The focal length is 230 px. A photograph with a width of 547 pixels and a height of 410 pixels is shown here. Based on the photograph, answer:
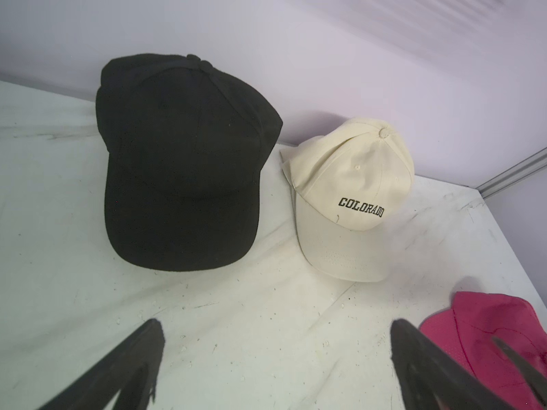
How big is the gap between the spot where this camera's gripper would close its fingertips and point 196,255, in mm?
184

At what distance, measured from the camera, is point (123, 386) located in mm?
73

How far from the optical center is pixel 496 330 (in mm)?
350

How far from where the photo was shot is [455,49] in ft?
1.142

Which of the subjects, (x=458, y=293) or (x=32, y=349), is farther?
(x=458, y=293)

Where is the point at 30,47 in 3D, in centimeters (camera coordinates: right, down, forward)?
(-32.4, -19.8, 31.3)

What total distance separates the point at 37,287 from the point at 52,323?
0.121 feet

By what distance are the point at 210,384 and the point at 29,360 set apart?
15.8 cm

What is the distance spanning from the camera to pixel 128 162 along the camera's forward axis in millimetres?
254

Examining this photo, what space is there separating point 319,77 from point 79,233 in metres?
0.385

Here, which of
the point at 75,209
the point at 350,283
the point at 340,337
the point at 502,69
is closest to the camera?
the point at 75,209

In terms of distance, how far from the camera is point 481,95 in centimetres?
42.0

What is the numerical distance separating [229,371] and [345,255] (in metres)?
0.212

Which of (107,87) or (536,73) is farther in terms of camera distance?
(536,73)

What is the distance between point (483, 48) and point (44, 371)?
0.661 m

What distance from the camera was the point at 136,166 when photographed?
0.253 metres

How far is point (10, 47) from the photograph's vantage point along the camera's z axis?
1.021 feet

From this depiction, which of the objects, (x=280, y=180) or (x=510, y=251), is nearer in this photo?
(x=280, y=180)

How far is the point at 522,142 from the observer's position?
1.765 ft

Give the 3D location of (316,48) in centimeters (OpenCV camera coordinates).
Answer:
(6.4, -21.8, 33.7)

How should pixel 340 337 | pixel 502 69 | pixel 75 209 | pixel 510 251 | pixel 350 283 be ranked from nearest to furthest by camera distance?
1. pixel 75 209
2. pixel 340 337
3. pixel 350 283
4. pixel 502 69
5. pixel 510 251

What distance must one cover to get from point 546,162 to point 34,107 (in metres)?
1.037

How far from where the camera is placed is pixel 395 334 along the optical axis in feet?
0.307

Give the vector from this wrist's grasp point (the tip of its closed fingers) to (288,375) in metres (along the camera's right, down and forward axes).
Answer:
(0.015, 0.133, 0.169)

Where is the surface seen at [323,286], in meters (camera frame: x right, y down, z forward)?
(0.073, 0.111, 0.333)

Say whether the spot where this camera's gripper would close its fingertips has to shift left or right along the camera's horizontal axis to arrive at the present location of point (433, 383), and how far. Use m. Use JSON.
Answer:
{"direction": "right", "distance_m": 0.047}

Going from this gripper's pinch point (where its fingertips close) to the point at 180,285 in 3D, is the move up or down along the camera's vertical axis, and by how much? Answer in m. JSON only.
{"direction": "down", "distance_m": 0.038}
